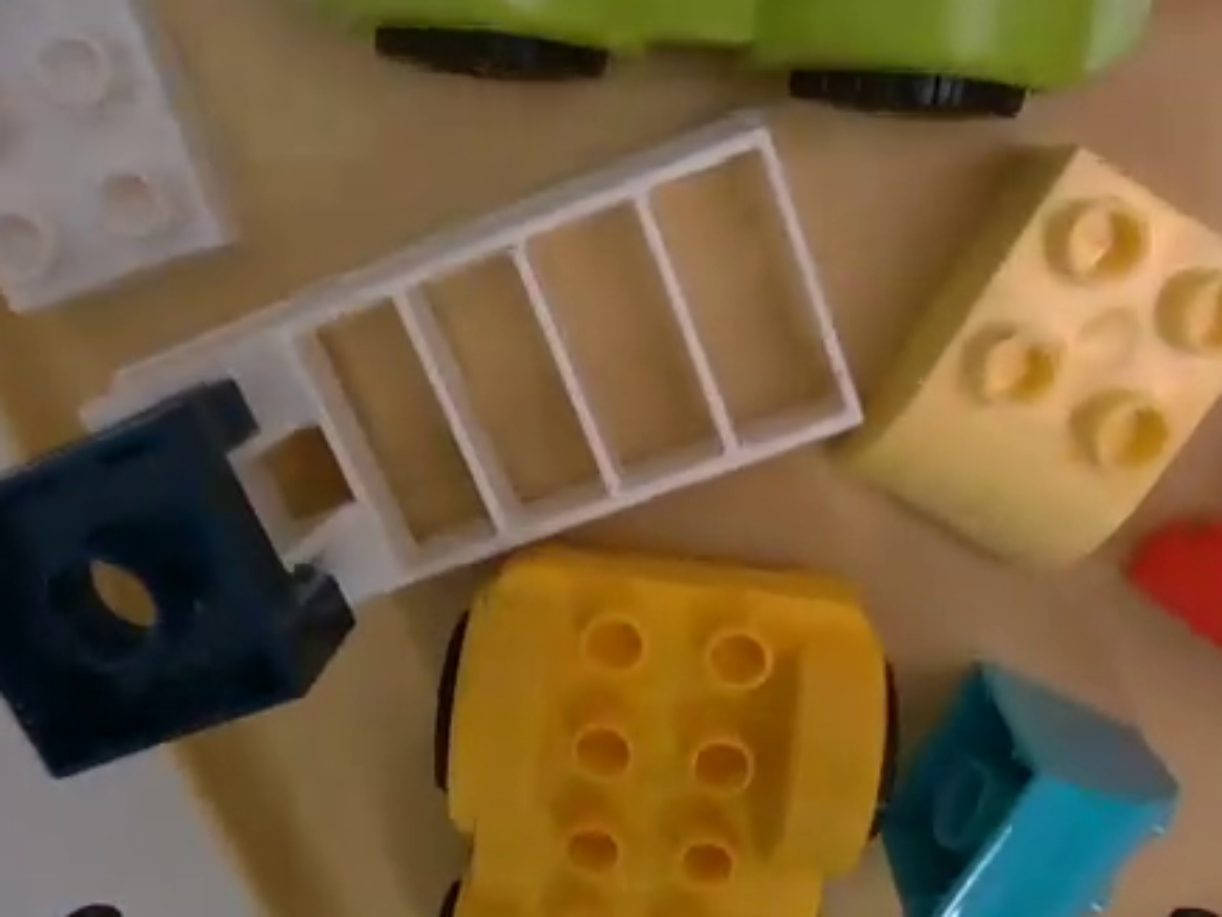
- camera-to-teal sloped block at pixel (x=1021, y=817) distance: 147 millimeters
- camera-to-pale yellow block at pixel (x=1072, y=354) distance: 130 millimeters
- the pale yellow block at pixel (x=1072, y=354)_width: 35 millimeters
